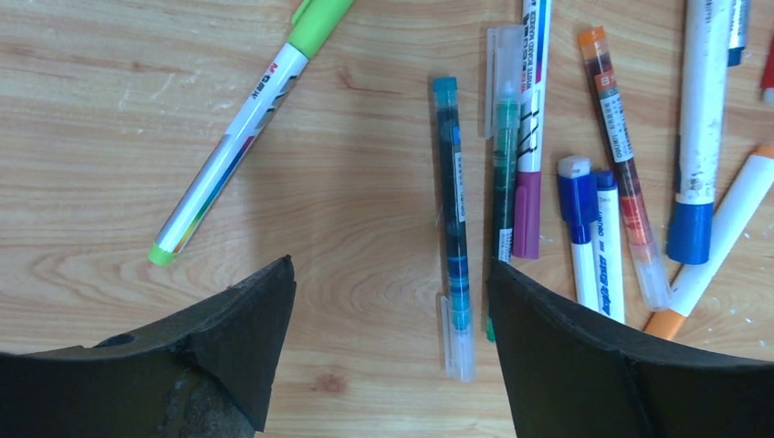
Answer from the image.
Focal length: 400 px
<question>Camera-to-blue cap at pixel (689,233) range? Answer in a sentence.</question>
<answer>The blue cap at pixel (689,233) has a depth from the camera of 18.8 cm.</answer>
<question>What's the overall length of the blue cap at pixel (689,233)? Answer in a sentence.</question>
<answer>The longest measurement of the blue cap at pixel (689,233) is around 2.9 cm.</answer>
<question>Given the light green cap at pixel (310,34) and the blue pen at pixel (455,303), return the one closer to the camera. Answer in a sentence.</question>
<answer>Looking at the light green cap at pixel (310,34) and the blue pen at pixel (455,303), what sits nearer the lens is the light green cap.</answer>
